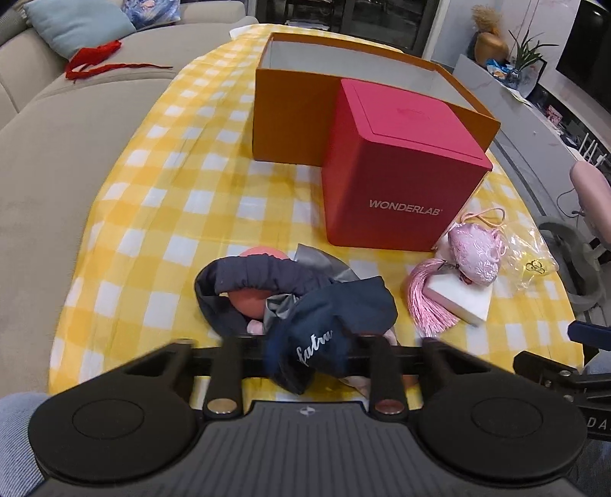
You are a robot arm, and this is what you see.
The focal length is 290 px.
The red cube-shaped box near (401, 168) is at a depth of 19 centimetres.
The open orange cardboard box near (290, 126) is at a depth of 28 centimetres.
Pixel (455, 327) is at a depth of 23 centimetres.
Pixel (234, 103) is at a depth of 39 centimetres.
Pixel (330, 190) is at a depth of 26 centimetres.
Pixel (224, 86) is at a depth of 43 centimetres.
